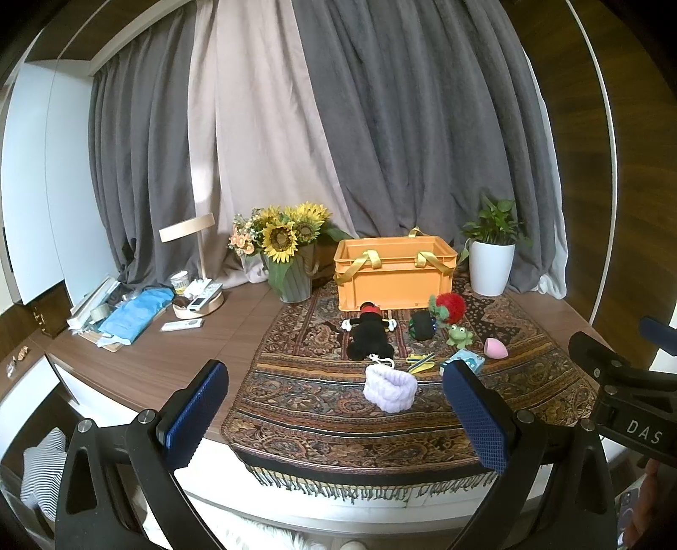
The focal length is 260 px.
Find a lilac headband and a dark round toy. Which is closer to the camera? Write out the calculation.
Lilac headband: at (390, 388), depth ≈ 34.8 cm
Dark round toy: at (422, 325), depth ≈ 49.4 cm
Comparison: 34.8 < 49.4
Closer to the camera: lilac headband
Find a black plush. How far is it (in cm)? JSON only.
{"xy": [369, 332], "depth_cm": 48.5}
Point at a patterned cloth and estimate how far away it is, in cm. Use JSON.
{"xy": [339, 406], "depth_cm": 38.5}
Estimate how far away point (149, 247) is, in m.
0.876
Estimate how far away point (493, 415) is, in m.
0.065
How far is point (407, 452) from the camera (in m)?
0.292
